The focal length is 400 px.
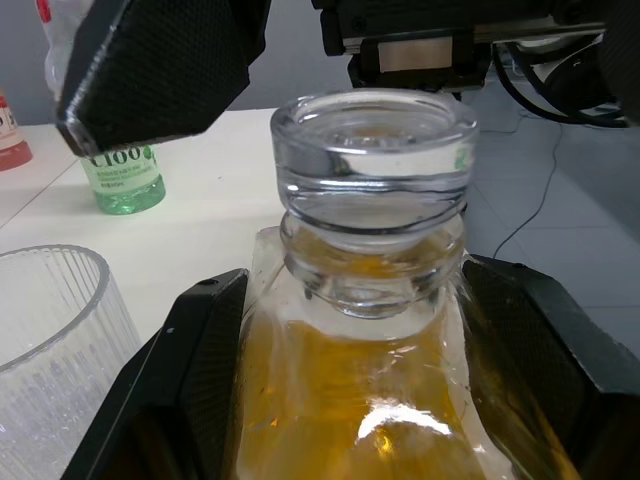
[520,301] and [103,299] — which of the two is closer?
[520,301]

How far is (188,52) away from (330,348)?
0.06 meters

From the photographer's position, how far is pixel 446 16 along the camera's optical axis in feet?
0.31

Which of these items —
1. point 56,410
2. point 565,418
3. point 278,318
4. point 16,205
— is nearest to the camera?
point 565,418

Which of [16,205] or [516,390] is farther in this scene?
[16,205]

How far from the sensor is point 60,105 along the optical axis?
6.5cm

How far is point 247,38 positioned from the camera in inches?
3.40

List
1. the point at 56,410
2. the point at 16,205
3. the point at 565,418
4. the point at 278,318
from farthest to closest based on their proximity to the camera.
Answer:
the point at 16,205
the point at 56,410
the point at 278,318
the point at 565,418

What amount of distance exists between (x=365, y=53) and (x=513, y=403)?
0.09m

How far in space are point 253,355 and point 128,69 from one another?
2.29 inches

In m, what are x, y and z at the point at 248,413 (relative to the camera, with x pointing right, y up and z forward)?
(-0.013, -0.033, 0.074)

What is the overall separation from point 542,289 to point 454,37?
0.07 meters

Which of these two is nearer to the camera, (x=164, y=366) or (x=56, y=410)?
(x=164, y=366)

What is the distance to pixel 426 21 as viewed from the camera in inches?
3.83

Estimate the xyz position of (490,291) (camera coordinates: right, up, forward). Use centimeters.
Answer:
(3.5, -1.0, 7.9)

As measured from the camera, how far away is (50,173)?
17.39 inches

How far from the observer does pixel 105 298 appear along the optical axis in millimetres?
126

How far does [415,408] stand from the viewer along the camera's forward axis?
0.229ft

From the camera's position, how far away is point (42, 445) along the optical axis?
0.379 ft

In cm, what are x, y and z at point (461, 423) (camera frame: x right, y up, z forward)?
(2.5, -3.2, 6.9)

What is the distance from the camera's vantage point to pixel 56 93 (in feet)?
1.02

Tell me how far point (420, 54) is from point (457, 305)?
2.67 inches
